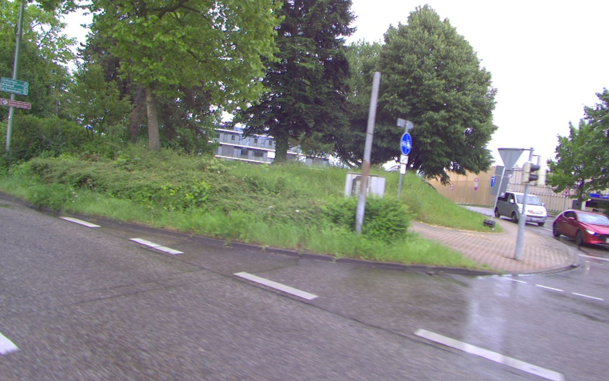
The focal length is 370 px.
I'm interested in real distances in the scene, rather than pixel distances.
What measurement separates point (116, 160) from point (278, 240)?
7012 millimetres

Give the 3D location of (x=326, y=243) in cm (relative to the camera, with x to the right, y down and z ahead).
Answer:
(50, 113, 825)

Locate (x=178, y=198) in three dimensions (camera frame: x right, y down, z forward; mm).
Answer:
(-3124, 184, 9428)

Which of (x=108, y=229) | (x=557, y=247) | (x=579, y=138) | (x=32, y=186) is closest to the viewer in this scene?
(x=108, y=229)

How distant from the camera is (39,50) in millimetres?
21478

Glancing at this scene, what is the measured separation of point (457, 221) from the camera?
15470mm

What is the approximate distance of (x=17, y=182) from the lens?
1214 cm

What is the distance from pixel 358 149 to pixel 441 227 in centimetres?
1892

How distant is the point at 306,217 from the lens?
9152 mm

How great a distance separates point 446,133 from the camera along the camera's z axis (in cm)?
2560

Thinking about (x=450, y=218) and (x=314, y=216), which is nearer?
(x=314, y=216)

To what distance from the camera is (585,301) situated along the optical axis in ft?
21.9

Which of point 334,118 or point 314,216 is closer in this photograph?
point 314,216

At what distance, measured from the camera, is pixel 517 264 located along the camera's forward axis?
980cm

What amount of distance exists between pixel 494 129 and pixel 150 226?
28284 millimetres

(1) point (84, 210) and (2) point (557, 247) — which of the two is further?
(2) point (557, 247)

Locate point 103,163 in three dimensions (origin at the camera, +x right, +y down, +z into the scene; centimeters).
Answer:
(-620, -82, 1183)

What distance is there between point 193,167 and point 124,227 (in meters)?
2.83

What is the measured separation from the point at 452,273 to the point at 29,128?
15.2m

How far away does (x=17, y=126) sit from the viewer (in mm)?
15229

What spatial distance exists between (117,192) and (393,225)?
7.40 metres

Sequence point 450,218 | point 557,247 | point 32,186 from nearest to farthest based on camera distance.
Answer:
1. point 32,186
2. point 557,247
3. point 450,218

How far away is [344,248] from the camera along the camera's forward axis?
27.0ft
